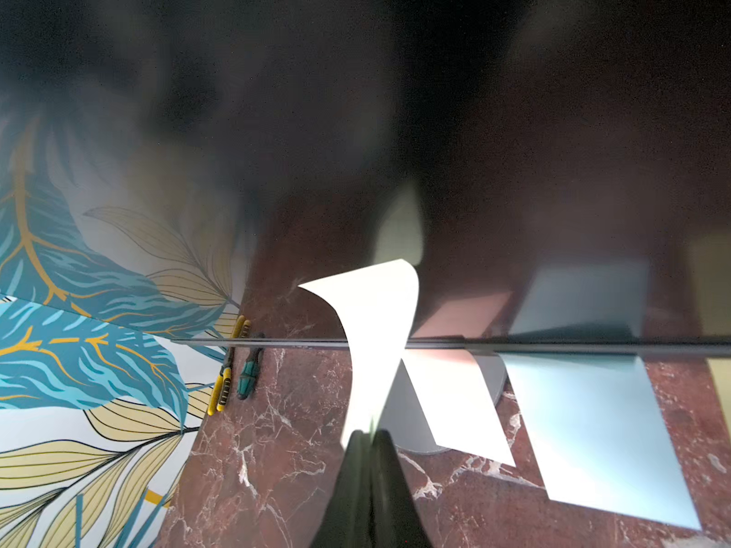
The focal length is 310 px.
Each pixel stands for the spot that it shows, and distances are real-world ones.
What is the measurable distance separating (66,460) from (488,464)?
72.8cm

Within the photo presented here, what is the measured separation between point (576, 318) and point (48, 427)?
81.1 centimetres

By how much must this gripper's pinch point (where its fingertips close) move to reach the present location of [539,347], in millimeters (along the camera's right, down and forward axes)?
(73, -20, 35)

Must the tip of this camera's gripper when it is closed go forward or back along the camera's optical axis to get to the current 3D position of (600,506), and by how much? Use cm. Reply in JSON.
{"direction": "forward", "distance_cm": 3.6}

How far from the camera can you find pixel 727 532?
0.612 ft

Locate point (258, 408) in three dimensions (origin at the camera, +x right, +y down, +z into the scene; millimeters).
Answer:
(-193, 227, 561)

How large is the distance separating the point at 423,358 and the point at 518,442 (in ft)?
0.566

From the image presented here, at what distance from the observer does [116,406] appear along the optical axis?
24.52 inches

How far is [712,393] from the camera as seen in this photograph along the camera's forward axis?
8.32 inches

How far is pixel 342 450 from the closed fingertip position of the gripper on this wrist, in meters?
0.346

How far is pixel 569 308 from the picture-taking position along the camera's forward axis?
9.7 centimetres

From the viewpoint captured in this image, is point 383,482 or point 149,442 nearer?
point 383,482

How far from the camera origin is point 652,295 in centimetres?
8.0

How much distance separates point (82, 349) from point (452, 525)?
696mm

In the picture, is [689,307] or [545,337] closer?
[689,307]

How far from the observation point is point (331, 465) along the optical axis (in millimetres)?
403

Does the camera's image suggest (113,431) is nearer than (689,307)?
No

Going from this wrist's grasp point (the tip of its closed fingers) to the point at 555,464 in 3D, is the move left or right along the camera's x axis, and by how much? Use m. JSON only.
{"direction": "right", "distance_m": 0.085}

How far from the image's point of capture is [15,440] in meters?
0.523

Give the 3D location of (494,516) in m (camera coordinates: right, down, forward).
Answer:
(0.111, 0.195, 0.266)

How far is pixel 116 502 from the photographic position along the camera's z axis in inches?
24.07

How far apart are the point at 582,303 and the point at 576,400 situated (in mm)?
60

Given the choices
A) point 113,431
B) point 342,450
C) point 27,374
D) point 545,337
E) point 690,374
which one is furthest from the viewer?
point 113,431

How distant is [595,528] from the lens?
223 mm

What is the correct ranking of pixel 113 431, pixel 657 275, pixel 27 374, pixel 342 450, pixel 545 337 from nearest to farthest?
pixel 657 275 < pixel 545 337 < pixel 342 450 < pixel 27 374 < pixel 113 431

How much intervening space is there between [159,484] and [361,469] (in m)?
0.823

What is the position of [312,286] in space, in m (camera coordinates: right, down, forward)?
(-0.023, 0.005, 0.133)
